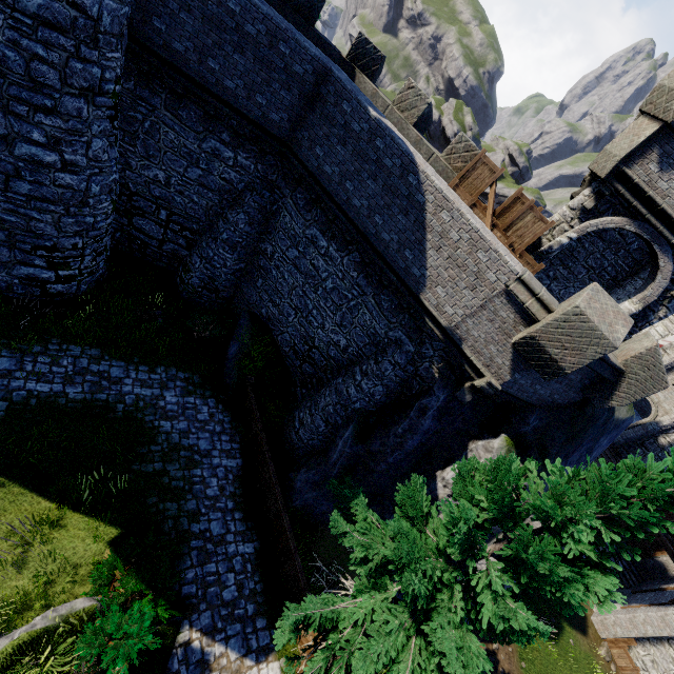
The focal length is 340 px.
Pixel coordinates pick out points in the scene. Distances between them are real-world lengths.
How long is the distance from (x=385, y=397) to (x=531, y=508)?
22.1 feet

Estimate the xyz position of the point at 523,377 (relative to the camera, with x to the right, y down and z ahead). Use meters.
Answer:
(5.47, 1.19, 9.86)

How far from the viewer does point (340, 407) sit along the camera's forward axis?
1277 centimetres

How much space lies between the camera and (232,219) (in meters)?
13.5

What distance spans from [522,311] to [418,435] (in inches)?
208

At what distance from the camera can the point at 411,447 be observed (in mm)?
11758

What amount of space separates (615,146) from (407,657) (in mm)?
14751

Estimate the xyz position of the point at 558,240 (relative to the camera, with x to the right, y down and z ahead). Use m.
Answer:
(7.79, -3.38, 11.84)

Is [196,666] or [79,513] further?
[79,513]

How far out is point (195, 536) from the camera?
31.0 feet

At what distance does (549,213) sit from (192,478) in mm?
79914

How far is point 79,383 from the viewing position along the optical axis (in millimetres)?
10797

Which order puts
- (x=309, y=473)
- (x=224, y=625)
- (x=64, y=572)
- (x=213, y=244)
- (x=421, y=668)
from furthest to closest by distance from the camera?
1. (x=213, y=244)
2. (x=309, y=473)
3. (x=224, y=625)
4. (x=64, y=572)
5. (x=421, y=668)

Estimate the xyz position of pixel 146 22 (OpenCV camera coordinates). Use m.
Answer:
(-5.17, -8.56, 9.17)

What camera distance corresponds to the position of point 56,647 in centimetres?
603

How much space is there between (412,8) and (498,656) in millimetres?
101647

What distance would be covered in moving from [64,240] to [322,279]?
8423 mm

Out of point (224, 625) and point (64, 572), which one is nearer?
point (64, 572)

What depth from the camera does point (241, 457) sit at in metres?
12.5

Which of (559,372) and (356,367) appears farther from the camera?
(356,367)

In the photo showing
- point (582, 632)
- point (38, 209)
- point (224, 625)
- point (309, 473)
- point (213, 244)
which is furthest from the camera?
point (582, 632)

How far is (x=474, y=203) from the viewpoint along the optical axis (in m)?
12.1

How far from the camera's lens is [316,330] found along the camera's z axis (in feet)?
45.5
